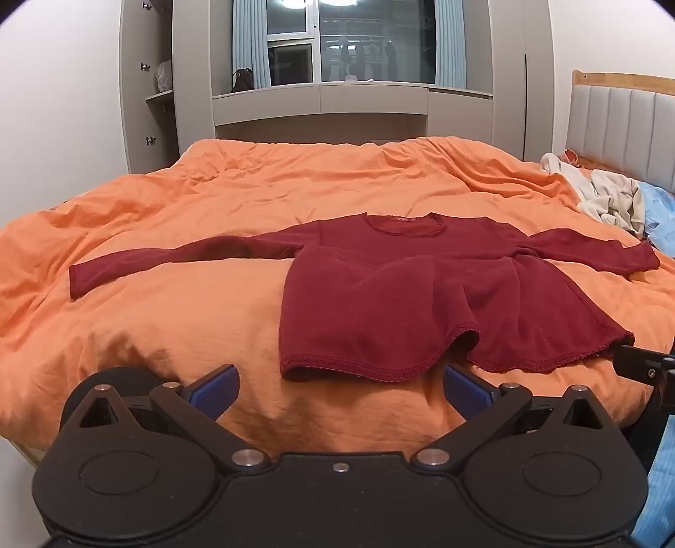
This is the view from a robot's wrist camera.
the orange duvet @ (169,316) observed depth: 9.1 inches.
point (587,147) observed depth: 46.3 inches.
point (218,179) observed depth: 42.6 inches.
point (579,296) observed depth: 11.9 inches.
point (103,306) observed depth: 10.8 inches.
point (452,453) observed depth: 2.4 inches.
